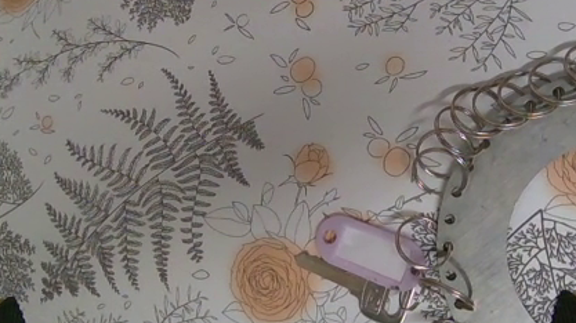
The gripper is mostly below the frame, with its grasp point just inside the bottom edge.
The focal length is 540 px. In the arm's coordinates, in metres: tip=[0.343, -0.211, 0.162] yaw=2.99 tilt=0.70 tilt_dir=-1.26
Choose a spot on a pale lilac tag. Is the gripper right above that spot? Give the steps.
Pale lilac tag: pixel (372, 254)
Spot straight below the gripper: (405, 257)
Gap right in the image ≈ -0.014 m
Gap up in the image ≈ 0.001 m
Image right, in the arm's axes = (cos(yaw), sin(yaw)) = (cos(2.99), sin(2.99)) = (-0.989, 0.151)
Image up, in the arm's axes = (-sin(yaw), cos(yaw)) = (-0.151, -0.989)
Move = gap right · image right + gap up · image up = -0.014 · (-0.989, 0.151) + 0.001 · (-0.151, -0.989) = (0.014, -0.003) m
Goal = tip + move = (0.343, -0.211) + (0.014, -0.003) = (0.357, -0.214) m
Length of the move = √(0.014² + (-0.003)²) = 0.014 m
Lined up (within 0.02 m)? 0.014 < 0.02, so yes
